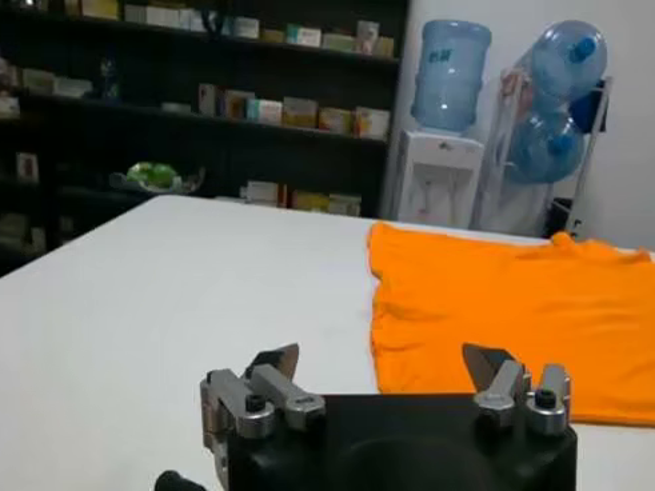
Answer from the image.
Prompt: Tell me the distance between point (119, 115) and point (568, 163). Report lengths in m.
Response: 1.93

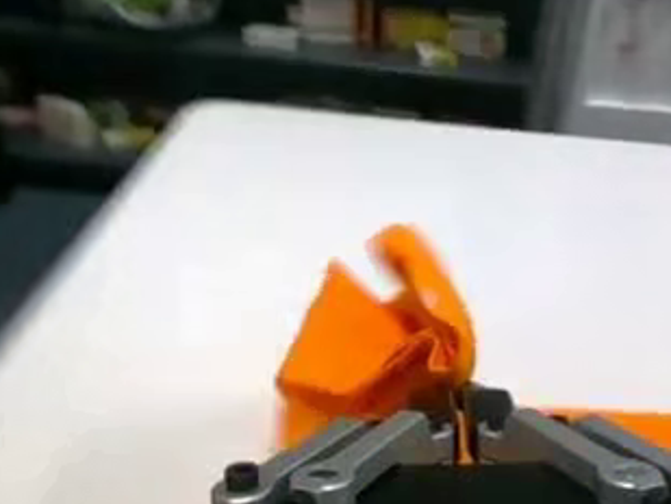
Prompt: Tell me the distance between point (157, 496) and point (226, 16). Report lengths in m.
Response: 1.79

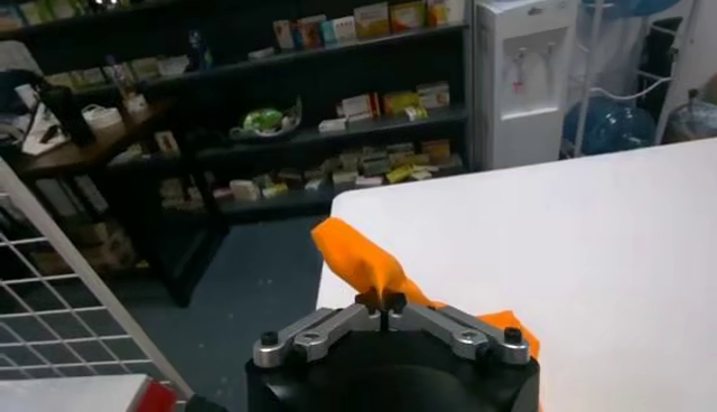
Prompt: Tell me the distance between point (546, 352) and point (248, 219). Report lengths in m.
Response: 1.93

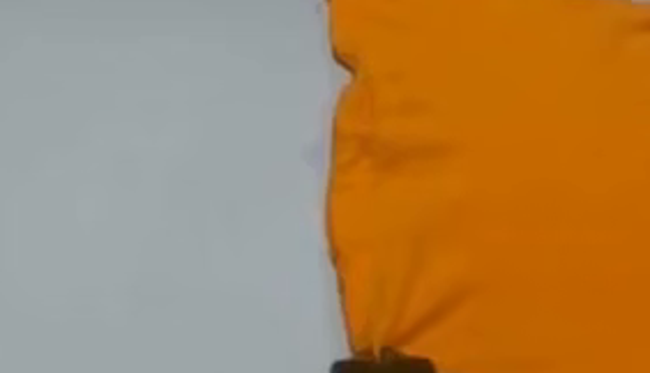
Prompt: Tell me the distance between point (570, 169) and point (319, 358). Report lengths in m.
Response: 0.18

